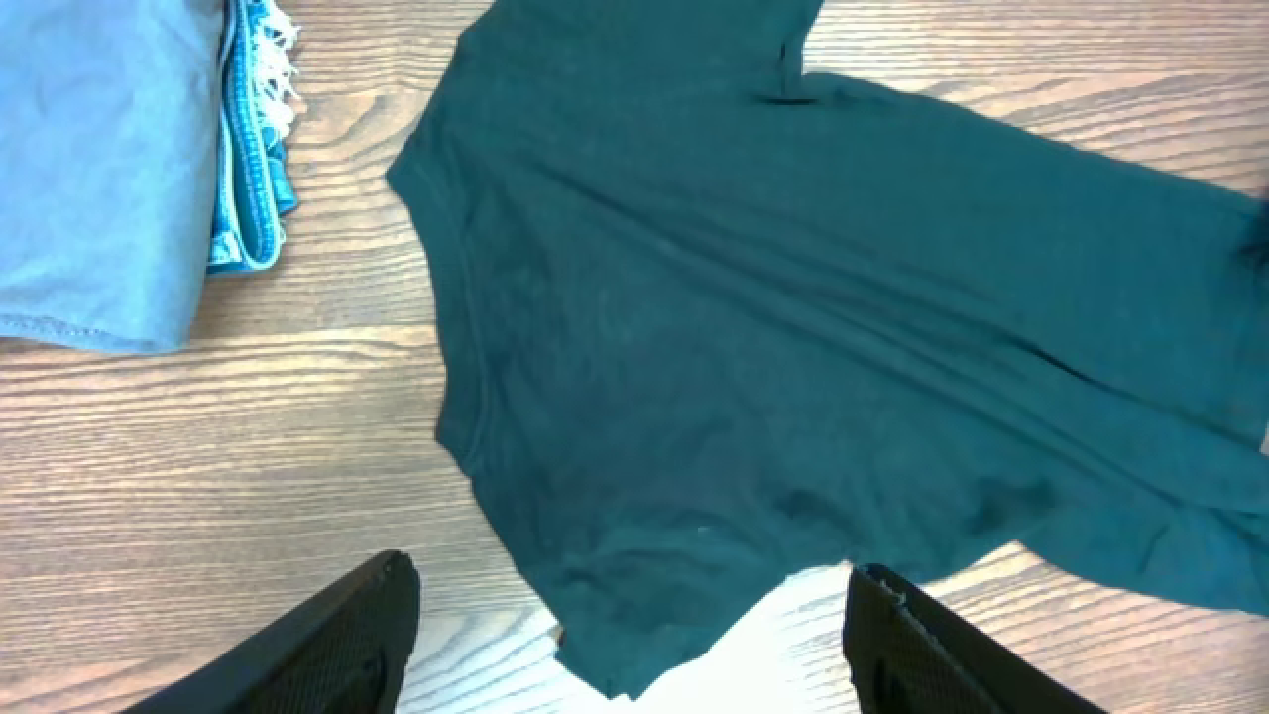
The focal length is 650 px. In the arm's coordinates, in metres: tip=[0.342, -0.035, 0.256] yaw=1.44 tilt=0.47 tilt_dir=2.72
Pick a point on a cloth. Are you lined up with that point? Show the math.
Cloth: pixel (857, 330)
Where the gripper would land: (564, 416)
Offset right in the picture: about 0.170 m
Offset up in the picture: about 0.050 m
Picture right, in the arm's axes = (cos(yaw), sin(yaw)) = (cos(1.44), sin(1.44)) = (0.130, 0.991)
Picture up, in the arm's axes = (-sin(yaw), cos(yaw)) = (-0.991, 0.130)
Move = offset right * picture right + offset up * picture up = 0.170 * (0.130, 0.991) + 0.050 * (-0.991, 0.130) = (-0.027, 0.175) m
Target = tip + move = (0.342, -0.035) + (-0.027, 0.175) = (0.315, 0.140) m
Distance to move = sqrt((-0.027)^2 + 0.175^2) = 0.177 m
Lined up (within 0.02 m)? 0.177 >= 0.02, so no
